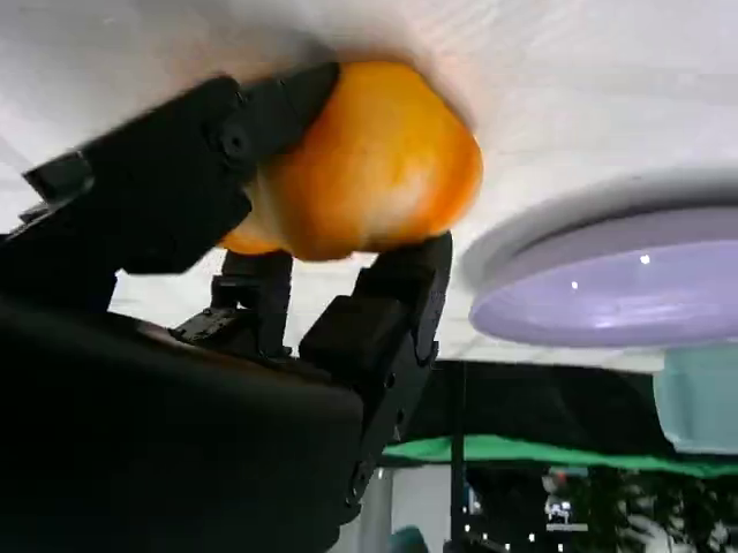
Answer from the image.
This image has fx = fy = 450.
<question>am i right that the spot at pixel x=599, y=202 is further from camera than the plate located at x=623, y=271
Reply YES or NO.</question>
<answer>NO.</answer>
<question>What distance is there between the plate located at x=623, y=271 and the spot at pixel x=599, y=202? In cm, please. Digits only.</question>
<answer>9.5</answer>
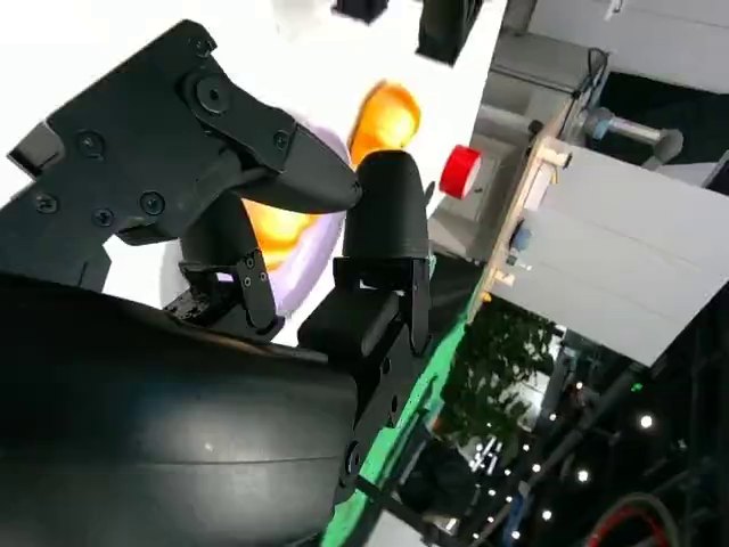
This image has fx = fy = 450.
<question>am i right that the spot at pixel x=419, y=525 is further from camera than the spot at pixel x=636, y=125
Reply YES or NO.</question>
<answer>NO.</answer>
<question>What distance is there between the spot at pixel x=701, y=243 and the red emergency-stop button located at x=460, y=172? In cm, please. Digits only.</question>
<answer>194.6</answer>
